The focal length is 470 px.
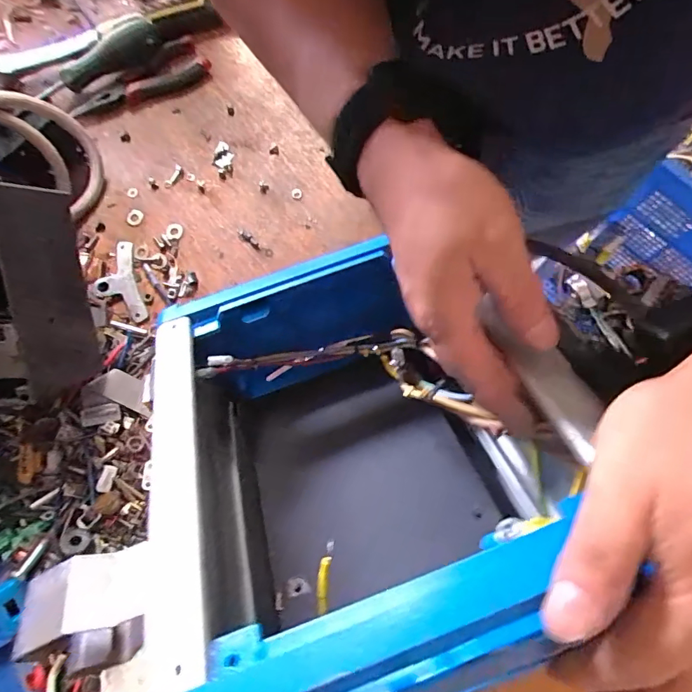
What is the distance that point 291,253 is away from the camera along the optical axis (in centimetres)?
46.6

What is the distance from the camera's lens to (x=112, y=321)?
16.98 inches

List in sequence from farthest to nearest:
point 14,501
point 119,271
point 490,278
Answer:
point 119,271 → point 14,501 → point 490,278

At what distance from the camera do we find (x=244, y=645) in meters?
0.182

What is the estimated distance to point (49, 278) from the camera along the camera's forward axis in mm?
343

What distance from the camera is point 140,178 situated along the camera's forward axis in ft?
1.565

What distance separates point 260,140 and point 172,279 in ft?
0.572

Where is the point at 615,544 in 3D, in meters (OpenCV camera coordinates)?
(0.087, 0.064, 0.151)

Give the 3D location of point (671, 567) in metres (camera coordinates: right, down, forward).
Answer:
(0.103, 0.070, 0.148)

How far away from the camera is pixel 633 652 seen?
0.515ft

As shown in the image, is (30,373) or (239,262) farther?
(239,262)

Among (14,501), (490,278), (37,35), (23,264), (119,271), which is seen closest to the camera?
(490,278)

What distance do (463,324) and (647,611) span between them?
12.2 cm

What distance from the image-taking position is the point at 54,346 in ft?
1.157

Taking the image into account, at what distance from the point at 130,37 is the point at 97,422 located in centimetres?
40.6

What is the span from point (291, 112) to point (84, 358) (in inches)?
12.65

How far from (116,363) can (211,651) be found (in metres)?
0.299

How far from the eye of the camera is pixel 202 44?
19.97 inches

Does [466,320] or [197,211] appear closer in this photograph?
[466,320]

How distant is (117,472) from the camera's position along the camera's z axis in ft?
1.334

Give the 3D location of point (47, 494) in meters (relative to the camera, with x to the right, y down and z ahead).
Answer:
(-0.248, 0.123, 0.394)

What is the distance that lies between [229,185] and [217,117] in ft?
0.265
